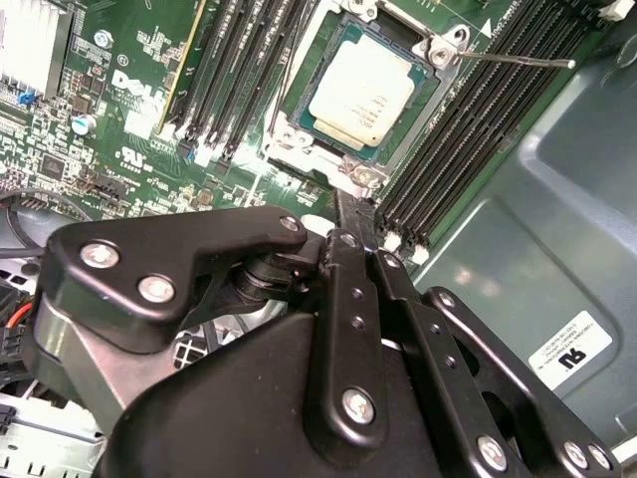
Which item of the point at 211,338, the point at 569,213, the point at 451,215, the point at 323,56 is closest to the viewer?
the point at 569,213

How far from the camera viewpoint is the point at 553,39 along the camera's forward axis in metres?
0.19

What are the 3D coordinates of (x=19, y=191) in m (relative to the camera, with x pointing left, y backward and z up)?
(0.162, -0.212, 0.025)

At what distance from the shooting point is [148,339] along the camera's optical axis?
66 mm

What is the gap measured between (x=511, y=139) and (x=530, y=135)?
0.01 metres

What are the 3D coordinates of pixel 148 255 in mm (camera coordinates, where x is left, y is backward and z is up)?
(32, -75, -4)

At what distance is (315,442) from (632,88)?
202mm

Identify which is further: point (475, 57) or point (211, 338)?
point (211, 338)

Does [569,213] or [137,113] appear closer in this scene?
[569,213]

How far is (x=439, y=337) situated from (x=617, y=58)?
7.01 inches

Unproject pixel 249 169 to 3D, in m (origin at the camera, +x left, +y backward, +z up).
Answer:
(0.038, -0.221, 0.038)

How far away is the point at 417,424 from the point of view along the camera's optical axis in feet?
0.25

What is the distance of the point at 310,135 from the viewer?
20.9cm

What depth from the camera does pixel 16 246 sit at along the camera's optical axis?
0.23 meters

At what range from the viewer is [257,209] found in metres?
0.11

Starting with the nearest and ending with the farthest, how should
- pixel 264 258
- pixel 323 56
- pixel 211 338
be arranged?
pixel 264 258, pixel 323 56, pixel 211 338

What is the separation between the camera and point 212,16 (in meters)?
0.17

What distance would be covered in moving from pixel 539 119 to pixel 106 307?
0.23m

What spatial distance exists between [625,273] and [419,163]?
111mm

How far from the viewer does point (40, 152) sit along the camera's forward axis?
21.2cm

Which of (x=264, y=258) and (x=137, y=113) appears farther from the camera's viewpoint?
(x=137, y=113)

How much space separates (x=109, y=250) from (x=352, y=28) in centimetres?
15.6

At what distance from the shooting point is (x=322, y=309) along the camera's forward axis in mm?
88
